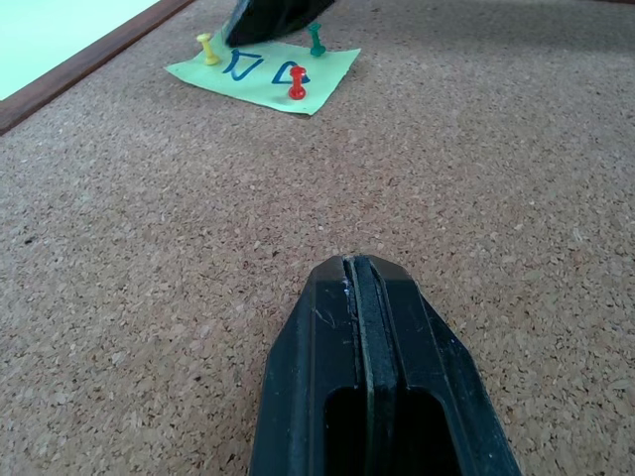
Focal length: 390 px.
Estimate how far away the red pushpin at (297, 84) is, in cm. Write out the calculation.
Physical size ≈ 1.4 cm
Edges: (297, 65), (297, 99)
Size in pixels = 99 - 65 = 34 px
Depth = focal length · physical size / size in pixels = 390 · 1.4 / 34 = 16.1 cm
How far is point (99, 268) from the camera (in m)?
0.12
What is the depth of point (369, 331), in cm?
6.7
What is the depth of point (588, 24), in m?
0.20
